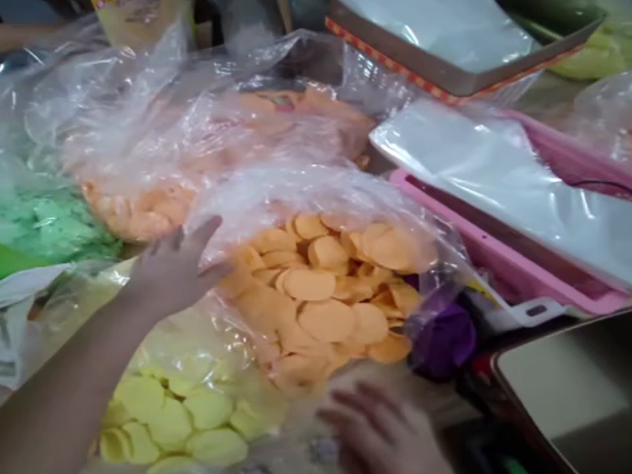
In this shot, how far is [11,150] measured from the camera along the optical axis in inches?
22.60

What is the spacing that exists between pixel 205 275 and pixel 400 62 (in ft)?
1.352

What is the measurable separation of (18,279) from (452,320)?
50.2cm

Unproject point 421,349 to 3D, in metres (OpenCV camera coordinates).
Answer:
(0.124, 0.179, 0.520)

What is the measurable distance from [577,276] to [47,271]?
1.859 feet

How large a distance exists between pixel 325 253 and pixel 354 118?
27.5 centimetres

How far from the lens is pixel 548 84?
2.592 feet

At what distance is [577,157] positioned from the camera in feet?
1.746

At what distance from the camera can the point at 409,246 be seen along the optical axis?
1.594 ft

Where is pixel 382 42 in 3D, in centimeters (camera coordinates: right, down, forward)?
(8.1, -32.0, 52.2)

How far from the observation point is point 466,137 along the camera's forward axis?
0.523 metres

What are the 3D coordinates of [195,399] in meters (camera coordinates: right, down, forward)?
(-0.137, 0.244, 0.465)

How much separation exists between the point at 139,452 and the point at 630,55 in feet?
3.694

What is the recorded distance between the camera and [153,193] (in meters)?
0.570

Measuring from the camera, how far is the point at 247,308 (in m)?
0.453

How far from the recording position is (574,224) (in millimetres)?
470

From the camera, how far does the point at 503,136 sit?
1.740 feet
